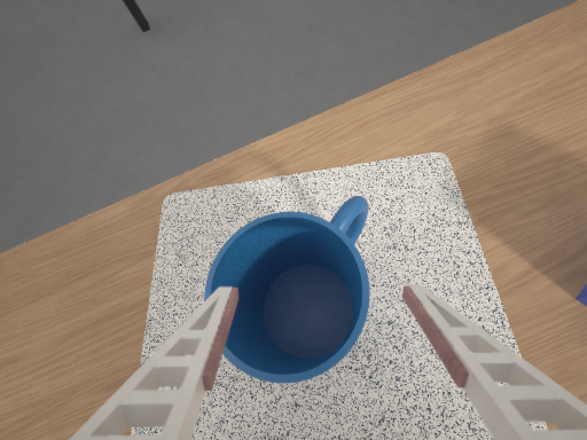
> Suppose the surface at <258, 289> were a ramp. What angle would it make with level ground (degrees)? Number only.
87
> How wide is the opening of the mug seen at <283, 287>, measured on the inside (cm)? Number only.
7.0
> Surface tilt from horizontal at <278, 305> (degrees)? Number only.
0
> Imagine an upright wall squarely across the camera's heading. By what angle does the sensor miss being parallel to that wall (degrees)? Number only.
64
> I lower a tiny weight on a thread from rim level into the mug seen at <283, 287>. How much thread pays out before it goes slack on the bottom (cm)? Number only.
8.5
